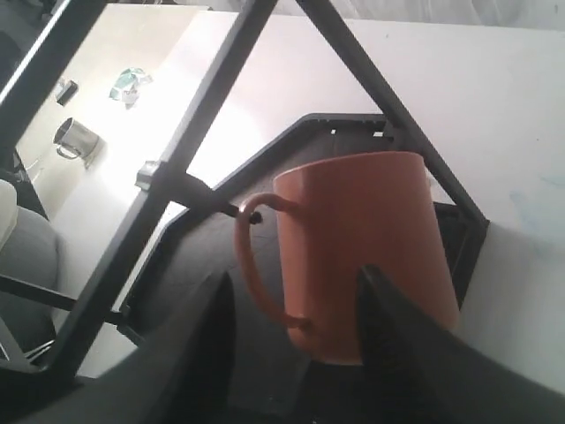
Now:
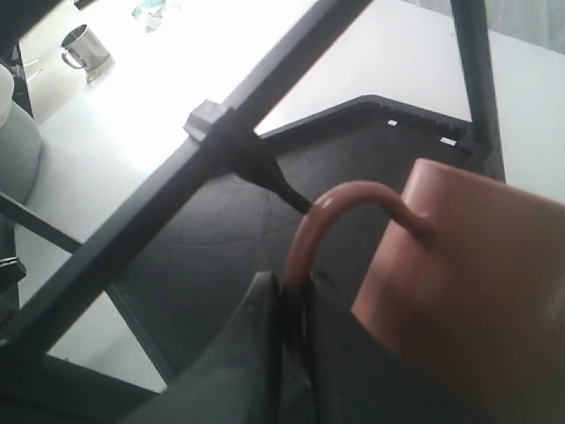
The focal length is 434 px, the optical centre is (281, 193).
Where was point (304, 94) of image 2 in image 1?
[275, 124]
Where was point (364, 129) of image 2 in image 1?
[311, 143]
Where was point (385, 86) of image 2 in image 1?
[343, 97]
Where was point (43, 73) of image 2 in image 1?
[45, 171]
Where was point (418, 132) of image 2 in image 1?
[354, 134]
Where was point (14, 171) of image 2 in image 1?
[38, 266]
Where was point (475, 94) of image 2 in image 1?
[380, 92]
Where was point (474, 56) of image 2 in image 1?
[364, 65]
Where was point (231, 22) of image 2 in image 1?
[198, 79]
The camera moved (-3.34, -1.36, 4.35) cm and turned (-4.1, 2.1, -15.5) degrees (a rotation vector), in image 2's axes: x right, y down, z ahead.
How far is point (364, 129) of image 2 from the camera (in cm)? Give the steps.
Match in image 1: (311, 143)
Lens distortion: small
With the camera's turn undone = (311, 143) rotated by (4.1, -2.1, 15.5) degrees = (312, 120)
Shift in x = 312 - 364 = -52 px
Pixels from centre = 312 - 281 = 31 px
Depth = (focal length · move right - pixels from centre · move ahead) / shift = (434 · (-3.34) - 31 · 4.35) / (-52) = (-1449.56 - 134.85) / (-52) = -1584.41 / (-52) = 30.5 cm
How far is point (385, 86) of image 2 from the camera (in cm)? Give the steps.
Match in image 1: (343, 97)
Lens distortion: small
With the camera's turn undone = (343, 97) rotated by (4.1, -2.1, 15.5) degrees = (356, 83)
Shift in x = 356 - 385 = -29 px
Pixels from centre = 356 - 281 = 75 px
Depth = (focal length · move right - pixels from centre · move ahead) / shift = (434 · (-3.34) - 75 · 4.35) / (-29) = (-1449.56 - 326.25) / (-29) = -1775.81 / (-29) = 61.2 cm
